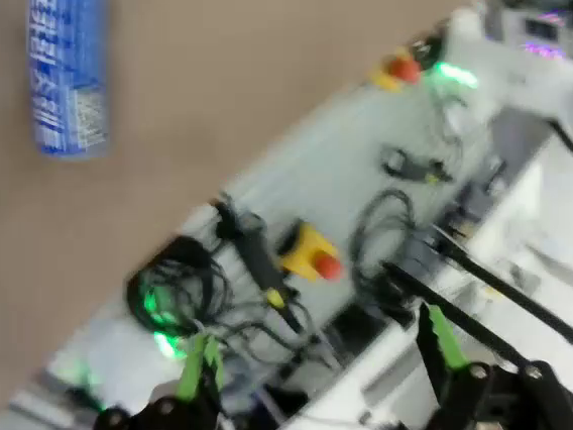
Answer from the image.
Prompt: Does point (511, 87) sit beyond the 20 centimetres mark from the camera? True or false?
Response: True.

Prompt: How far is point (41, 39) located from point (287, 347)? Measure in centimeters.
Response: 70.1

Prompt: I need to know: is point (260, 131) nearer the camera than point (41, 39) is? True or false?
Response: False.

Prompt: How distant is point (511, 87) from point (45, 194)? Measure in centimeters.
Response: 69.7

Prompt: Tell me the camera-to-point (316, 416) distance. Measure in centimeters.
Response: 76.8

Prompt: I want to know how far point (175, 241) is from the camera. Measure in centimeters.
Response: 50.7

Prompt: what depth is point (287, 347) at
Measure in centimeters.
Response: 73.8

